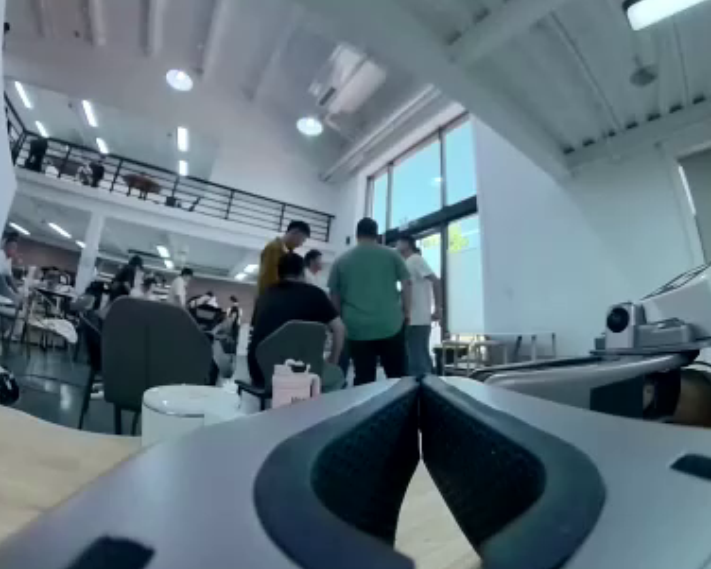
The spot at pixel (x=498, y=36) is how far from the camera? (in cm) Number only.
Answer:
113.4
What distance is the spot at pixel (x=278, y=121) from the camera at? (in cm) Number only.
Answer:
566.3
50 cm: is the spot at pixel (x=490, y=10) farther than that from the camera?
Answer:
yes
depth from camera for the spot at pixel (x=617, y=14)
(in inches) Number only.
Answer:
27.9
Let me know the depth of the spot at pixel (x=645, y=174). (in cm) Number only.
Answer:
175.8
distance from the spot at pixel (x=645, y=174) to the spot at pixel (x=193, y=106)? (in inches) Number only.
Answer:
287.0
